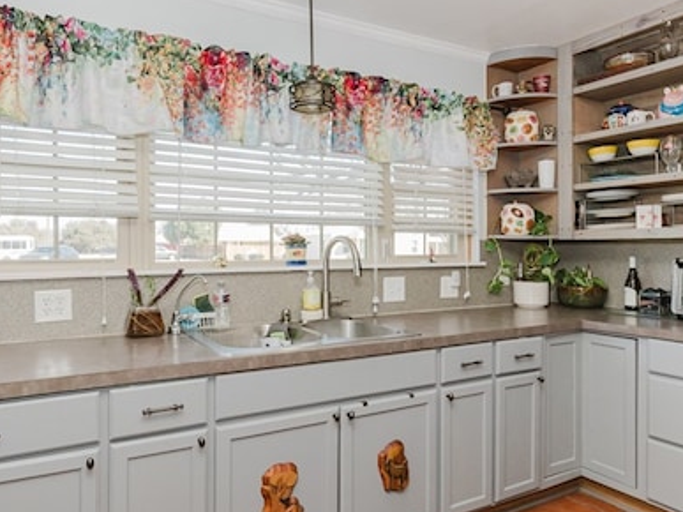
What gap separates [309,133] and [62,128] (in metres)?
1.10

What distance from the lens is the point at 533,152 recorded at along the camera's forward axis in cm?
341

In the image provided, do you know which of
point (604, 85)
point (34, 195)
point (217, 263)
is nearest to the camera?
point (34, 195)

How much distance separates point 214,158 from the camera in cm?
246

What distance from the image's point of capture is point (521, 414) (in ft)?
8.34

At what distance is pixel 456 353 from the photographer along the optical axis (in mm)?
2338

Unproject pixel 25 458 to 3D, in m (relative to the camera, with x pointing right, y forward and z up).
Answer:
(-0.89, 1.49, -0.57)

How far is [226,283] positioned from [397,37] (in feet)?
5.37

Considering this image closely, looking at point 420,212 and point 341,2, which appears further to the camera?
point 420,212

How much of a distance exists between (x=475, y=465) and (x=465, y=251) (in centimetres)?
135

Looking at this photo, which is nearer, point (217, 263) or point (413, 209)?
point (217, 263)

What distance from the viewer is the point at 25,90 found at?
1.96m

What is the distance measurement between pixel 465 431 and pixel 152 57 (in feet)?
6.75

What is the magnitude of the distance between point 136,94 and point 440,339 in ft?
5.25

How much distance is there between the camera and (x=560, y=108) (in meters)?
3.21

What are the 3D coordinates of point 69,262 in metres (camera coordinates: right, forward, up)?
(-1.11, 2.18, -0.03)

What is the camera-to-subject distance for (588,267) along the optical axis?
3423mm

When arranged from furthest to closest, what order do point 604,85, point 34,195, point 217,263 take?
point 604,85 > point 217,263 > point 34,195

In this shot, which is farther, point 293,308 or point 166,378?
point 293,308

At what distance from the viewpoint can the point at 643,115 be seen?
9.58ft

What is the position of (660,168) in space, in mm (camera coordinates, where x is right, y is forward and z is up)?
(1733, 3024, 475)

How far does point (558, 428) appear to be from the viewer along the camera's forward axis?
2.69 m

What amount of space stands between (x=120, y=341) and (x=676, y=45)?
3.03 m
